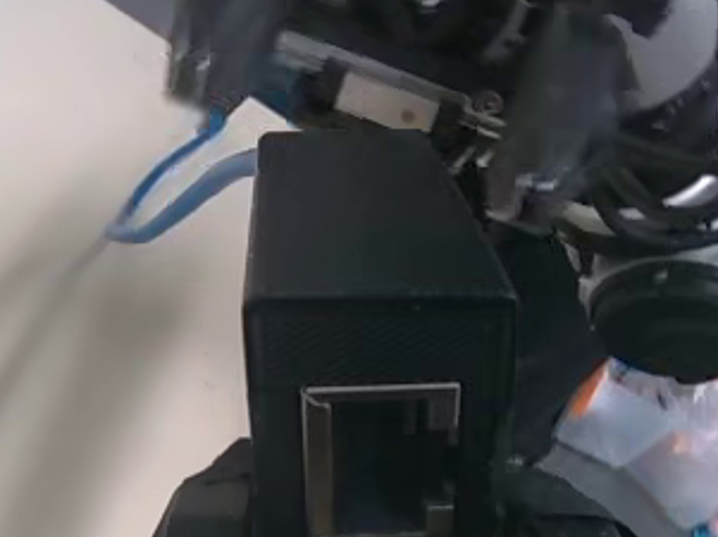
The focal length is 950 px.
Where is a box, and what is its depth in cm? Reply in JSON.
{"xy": [375, 514], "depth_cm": 7.7}
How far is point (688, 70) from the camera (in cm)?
24.2
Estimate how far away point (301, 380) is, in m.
0.073
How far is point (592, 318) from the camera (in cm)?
33.5
